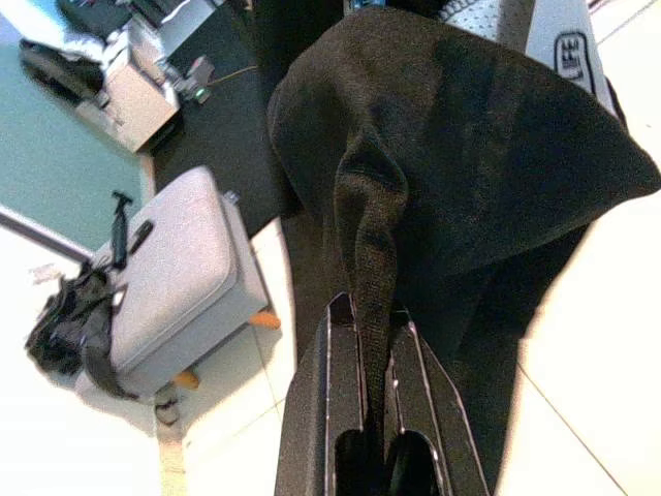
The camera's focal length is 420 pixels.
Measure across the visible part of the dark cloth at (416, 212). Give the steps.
Real span ≈ 10.5 cm
Edges: (271, 100), (535, 304)
Apparent span = √((535 − 271)² + (304 − 100)²) = 334 px
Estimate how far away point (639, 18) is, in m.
1.071
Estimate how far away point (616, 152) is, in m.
0.101
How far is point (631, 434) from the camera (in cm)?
69.6
